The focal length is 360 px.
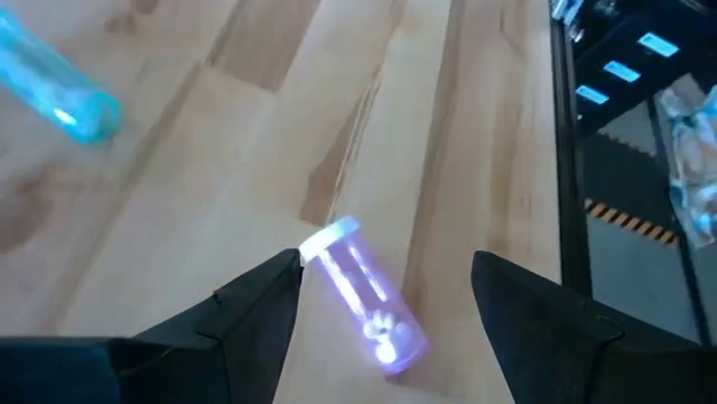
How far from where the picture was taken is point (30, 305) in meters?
0.123

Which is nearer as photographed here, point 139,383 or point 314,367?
point 139,383

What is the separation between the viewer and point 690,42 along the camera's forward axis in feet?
1.309

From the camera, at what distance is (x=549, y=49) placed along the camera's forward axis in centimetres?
29.2

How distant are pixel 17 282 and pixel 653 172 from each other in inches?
85.56

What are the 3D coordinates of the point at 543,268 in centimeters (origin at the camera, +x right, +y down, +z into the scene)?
(10.1, 3.5, 19.9)

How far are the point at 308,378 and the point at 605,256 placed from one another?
1570 millimetres

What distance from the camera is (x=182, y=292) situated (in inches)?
5.49

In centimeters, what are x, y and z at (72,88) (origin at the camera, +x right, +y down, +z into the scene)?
(-11.7, -4.7, 14.6)

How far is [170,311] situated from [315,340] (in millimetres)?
56

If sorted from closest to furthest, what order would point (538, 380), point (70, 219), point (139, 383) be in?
1. point (139, 383)
2. point (538, 380)
3. point (70, 219)

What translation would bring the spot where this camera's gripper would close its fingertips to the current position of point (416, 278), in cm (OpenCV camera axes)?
(1.6, 1.6, 6.3)

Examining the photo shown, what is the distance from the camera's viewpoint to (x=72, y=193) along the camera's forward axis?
0.463 feet

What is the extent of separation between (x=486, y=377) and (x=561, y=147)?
0.532ft

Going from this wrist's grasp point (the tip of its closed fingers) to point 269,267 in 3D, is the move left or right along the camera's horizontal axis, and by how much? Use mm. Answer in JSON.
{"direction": "left", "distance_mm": 33}

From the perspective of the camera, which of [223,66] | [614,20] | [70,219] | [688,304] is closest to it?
[70,219]

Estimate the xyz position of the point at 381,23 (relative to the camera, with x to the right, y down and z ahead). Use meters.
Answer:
(0.014, -0.121, 0.241)

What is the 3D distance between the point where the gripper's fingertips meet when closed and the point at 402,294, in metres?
0.063

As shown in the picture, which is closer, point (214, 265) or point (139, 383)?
point (139, 383)

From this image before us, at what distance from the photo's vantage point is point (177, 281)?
0.141 meters

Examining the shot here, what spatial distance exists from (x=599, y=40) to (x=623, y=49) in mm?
29

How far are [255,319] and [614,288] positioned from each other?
1605mm

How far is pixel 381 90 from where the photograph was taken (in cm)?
21.5

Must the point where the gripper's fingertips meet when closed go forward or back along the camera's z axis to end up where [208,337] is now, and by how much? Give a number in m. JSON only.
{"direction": "back", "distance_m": 0.052}

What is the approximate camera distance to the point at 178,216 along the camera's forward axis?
150 mm

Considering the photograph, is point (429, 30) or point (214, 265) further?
point (429, 30)

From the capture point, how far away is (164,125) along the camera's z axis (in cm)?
16.5
